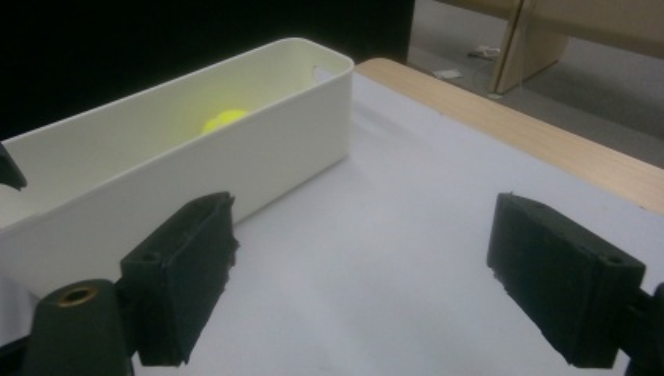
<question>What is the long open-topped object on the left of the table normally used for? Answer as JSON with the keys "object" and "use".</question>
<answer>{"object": "storage bin", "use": "holding and organising small items"}</answer>
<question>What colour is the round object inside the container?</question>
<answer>Bright yellow</answer>
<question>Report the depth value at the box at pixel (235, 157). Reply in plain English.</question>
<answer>The photo places the box at pixel (235, 157) at a depth of 247 millimeters.</answer>
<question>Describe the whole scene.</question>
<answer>A gripper's two dark fingers reach over a table with a pale surface and a wood-toned edge. To the left sits a long, open container with a round object inside. Behind the table there is a dark area on the left, and a grey floor with a few small bits of litter or other items on the right.</answer>
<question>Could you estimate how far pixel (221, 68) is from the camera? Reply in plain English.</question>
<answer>Judging by eye, pixel (221, 68) is 303 millimeters from the camera.</answer>
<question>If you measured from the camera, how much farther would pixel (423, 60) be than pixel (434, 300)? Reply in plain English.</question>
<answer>Pixel (423, 60) is farther from the camera than pixel (434, 300) by 1768 millimeters.</answer>
